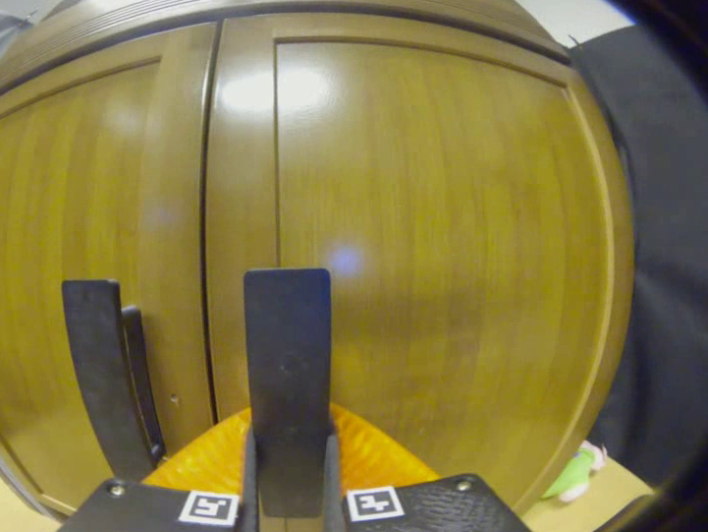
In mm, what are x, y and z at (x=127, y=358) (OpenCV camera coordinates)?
(-82, 39, 88)

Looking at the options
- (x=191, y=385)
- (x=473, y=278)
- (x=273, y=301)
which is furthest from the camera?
(x=473, y=278)

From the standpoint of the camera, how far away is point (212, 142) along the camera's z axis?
120 millimetres

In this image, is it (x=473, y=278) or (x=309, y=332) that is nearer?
(x=309, y=332)

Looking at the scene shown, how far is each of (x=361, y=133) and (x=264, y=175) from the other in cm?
5.0

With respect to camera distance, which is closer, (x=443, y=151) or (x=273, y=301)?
(x=273, y=301)

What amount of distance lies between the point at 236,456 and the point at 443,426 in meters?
0.111

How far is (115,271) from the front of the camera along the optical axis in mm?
115

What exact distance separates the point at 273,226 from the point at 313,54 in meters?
0.109

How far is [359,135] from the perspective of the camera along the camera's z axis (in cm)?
13.3

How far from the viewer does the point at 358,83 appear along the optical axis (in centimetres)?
13.3

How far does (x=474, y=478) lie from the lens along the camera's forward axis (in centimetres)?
6.7

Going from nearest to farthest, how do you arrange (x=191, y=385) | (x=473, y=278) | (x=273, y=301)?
1. (x=273, y=301)
2. (x=191, y=385)
3. (x=473, y=278)

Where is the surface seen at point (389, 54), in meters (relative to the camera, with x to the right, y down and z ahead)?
(0.027, -0.130, 0.135)

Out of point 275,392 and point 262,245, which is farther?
point 262,245

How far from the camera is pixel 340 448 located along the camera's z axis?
94mm

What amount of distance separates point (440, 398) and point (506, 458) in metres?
0.094

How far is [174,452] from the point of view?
10.8 centimetres

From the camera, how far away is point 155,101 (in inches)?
4.48

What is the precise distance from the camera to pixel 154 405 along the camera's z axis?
0.108 meters

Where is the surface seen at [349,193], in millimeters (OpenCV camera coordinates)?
(-1, -36, 133)

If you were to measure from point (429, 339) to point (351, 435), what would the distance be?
0.061 meters
